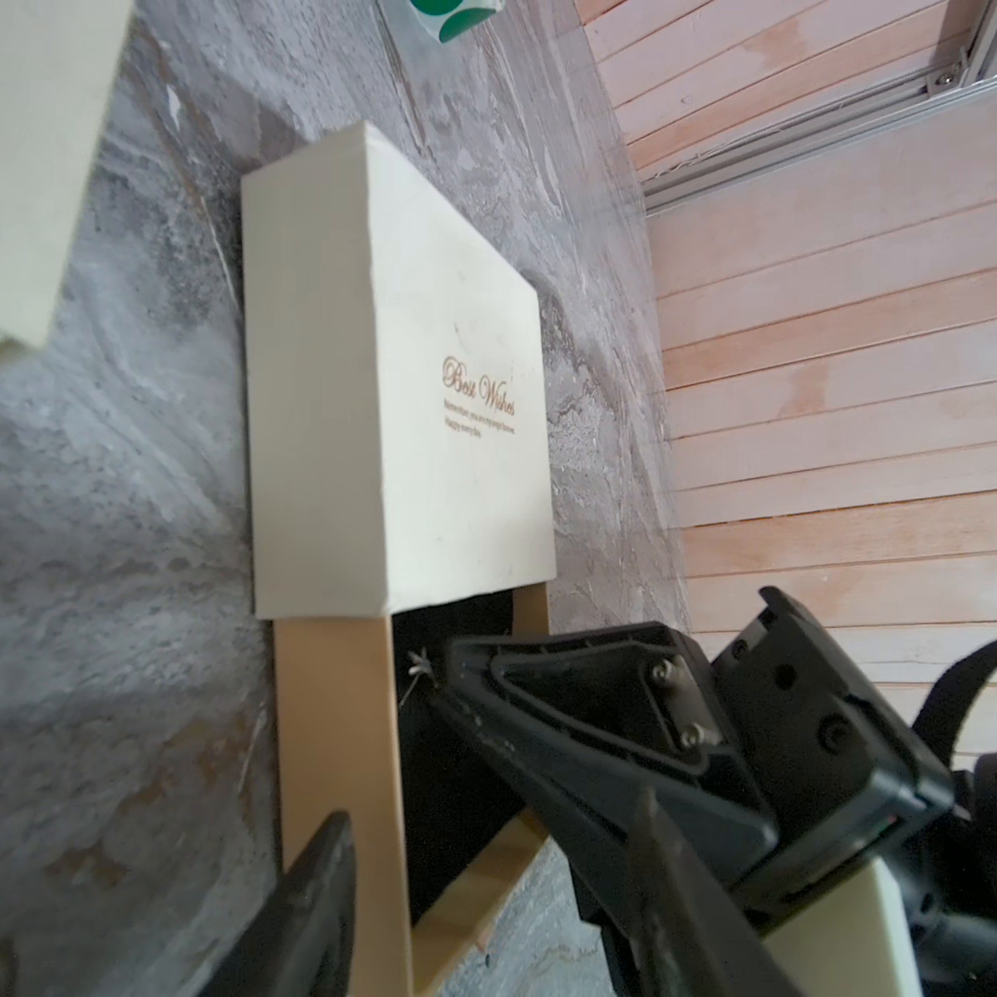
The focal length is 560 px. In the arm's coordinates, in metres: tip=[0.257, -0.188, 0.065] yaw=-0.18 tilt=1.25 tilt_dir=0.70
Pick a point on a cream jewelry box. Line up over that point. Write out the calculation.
Cream jewelry box: at (392, 287)
Where the gripper would land: (293, 810)
Gap right in the image: about -0.020 m (measured parallel to the ground, though from here the point appears right of the landing spot)
Gap up in the image: about 0.096 m
Image right, in the arm's axes = (cos(yaw), sin(yaw)) = (cos(-0.18), sin(-0.18)) = (0.984, -0.179)
Image up, in the arm's axes = (-sin(yaw), cos(yaw)) = (0.179, 0.984)
Move = gap right * image right + gap up * image up = -0.020 * (0.984, -0.179) + 0.096 * (0.179, 0.984) = (-0.002, 0.098) m
New position = tip + move = (0.257, -0.188) + (-0.002, 0.098) = (0.255, -0.090) m
Length of the move = sqrt((-0.002)^2 + 0.098^2) = 0.098 m
Already lined up (within 0.02 m)? 0.098 >= 0.02, so no
